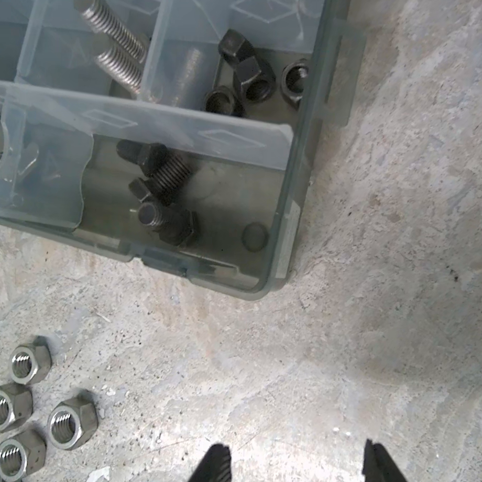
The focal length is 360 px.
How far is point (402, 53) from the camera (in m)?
0.193
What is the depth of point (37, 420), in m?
0.224
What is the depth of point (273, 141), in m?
0.156
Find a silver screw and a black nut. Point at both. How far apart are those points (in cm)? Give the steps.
Silver screw: pixel (92, 7), depth ≈ 17.9 cm
Black nut: pixel (253, 73), depth ≈ 18.5 cm
Gap across the image ≈ 8.5 cm
Depth gap = 18.5 − 17.9 = 0.6 cm
Distance = √(gap across the image² + depth gap²) = √(8.5² + 0.6²) = 8.5 cm
